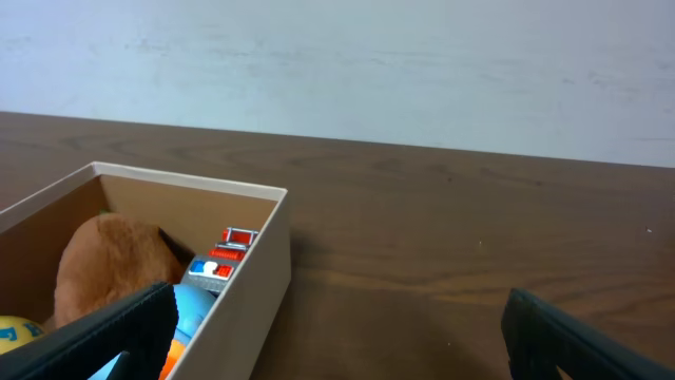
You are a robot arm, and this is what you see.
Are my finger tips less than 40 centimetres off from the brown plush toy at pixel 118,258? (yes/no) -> yes
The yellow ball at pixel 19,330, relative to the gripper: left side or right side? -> Left, judging by the image.
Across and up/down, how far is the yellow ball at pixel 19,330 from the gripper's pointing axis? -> In the gripper's own frame, pointing the fingers straight at the yellow ball at pixel 19,330 calls for a shift of 19.0 centimetres to the left and 9.2 centimetres down.
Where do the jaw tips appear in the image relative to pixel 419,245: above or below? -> In the image, the jaw tips are below pixel 419,245.
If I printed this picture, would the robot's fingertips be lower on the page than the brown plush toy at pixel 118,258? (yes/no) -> Yes.
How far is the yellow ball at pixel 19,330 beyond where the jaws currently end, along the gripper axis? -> Estimated 7.8 centimetres.
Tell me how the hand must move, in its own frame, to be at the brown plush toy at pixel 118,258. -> Go 15.0 centimetres to the left, 7.0 centimetres down and 12.0 centimetres forward.
